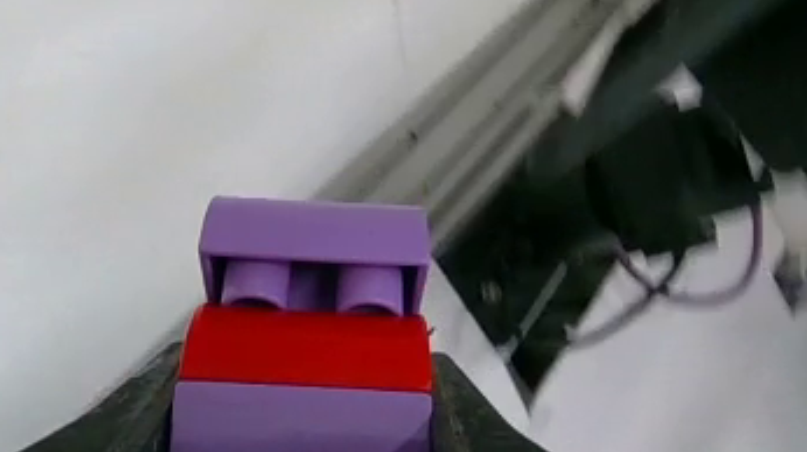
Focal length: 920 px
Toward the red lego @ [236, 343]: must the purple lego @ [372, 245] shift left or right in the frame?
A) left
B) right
A
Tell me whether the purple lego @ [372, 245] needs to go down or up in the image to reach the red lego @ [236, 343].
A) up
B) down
B
